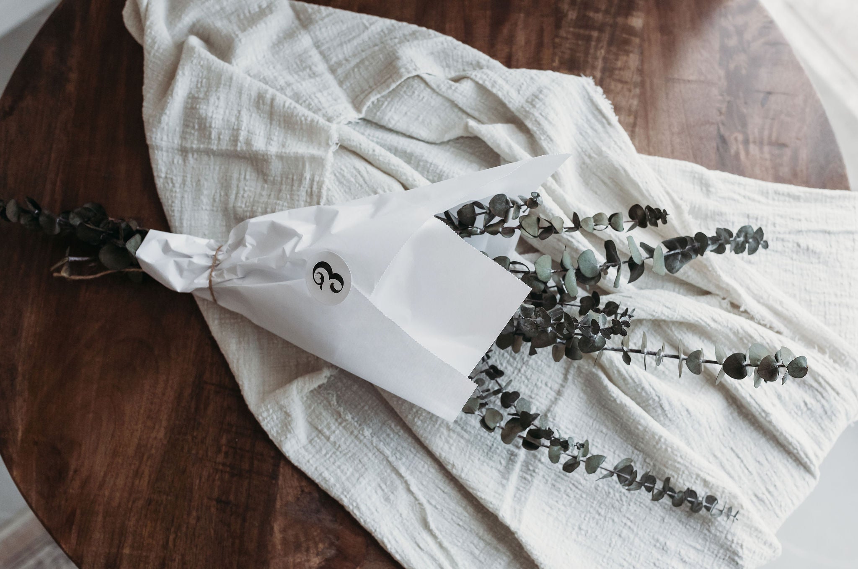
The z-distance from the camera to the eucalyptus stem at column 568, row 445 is 83.9cm.
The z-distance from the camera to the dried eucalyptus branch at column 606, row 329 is 79.1cm.
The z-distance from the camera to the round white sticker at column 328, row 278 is 78.4cm.
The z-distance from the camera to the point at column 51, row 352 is 90.4cm.
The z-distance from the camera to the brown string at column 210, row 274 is 86.9cm.
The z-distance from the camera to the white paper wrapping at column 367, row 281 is 76.8cm.
